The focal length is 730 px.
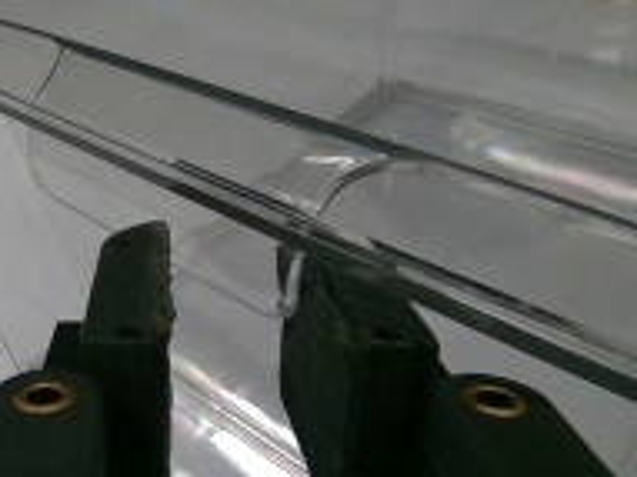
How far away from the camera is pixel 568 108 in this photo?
29.4 cm

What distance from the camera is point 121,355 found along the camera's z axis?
73 mm

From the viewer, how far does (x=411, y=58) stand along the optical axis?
0.309 metres

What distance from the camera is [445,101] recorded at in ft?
1.008

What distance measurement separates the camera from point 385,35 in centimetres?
30.4

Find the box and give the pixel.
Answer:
(498, 178)

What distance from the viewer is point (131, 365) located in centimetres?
7.3

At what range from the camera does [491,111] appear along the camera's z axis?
30.1 centimetres
